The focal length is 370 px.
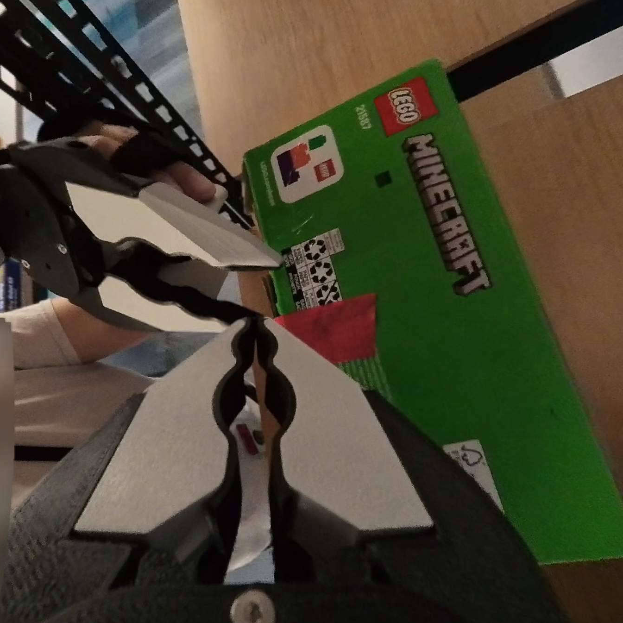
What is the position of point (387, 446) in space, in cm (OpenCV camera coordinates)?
(1.6, 3.0, 8.1)

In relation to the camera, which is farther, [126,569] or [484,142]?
[484,142]

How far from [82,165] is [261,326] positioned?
107 mm

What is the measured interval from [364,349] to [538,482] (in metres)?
0.070

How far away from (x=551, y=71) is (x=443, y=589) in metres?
1.159

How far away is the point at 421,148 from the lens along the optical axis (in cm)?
16.4

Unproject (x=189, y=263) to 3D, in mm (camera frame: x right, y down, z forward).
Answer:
(-72, -26, 212)

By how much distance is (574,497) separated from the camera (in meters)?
0.121

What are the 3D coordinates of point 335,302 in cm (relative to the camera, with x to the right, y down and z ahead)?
(0.8, -0.2, 15.9)

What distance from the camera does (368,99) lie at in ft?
0.576

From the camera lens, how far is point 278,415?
0.107 meters

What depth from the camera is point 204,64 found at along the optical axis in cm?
59.0

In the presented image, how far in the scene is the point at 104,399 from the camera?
466 millimetres

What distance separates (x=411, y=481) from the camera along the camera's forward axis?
0.073 metres

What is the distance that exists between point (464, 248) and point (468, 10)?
458 mm

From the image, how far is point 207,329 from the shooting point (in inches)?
7.07

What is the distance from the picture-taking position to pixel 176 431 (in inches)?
3.07

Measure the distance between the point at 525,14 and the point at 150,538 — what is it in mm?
575

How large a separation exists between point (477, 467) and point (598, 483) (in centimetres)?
3.2
